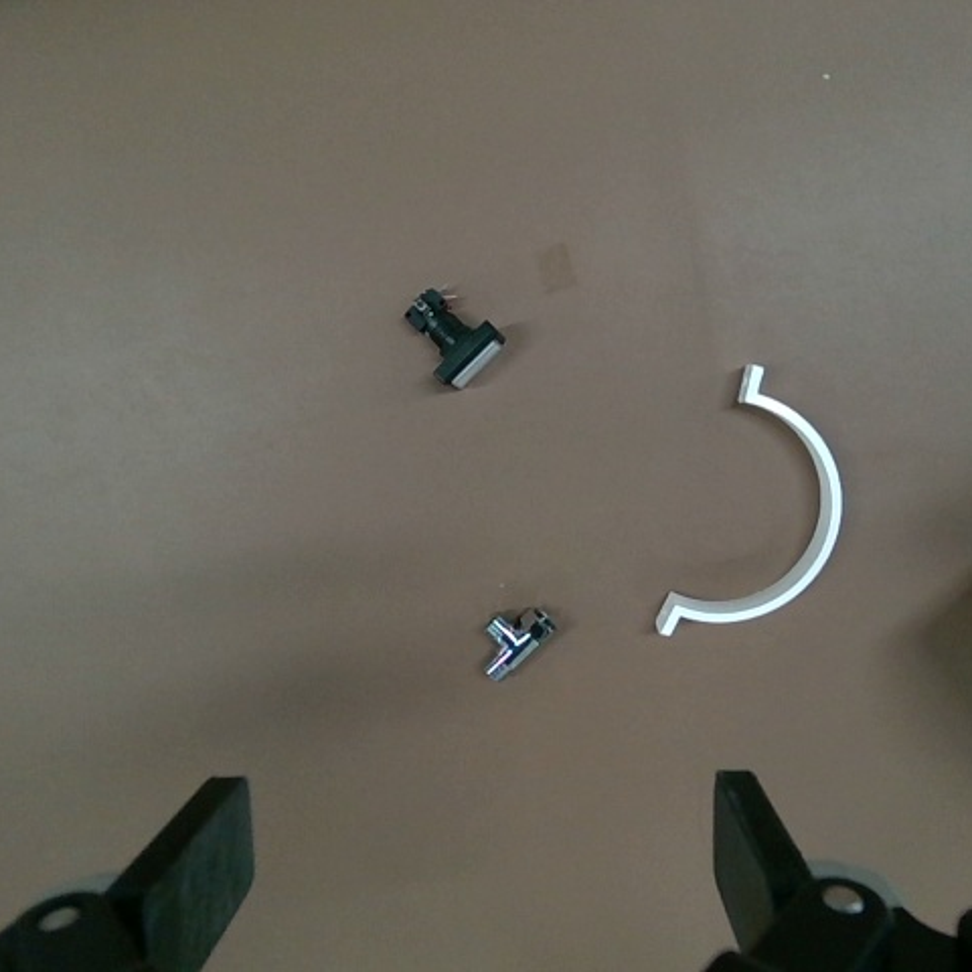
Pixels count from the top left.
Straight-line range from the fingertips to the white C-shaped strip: 41.0 centimeters.
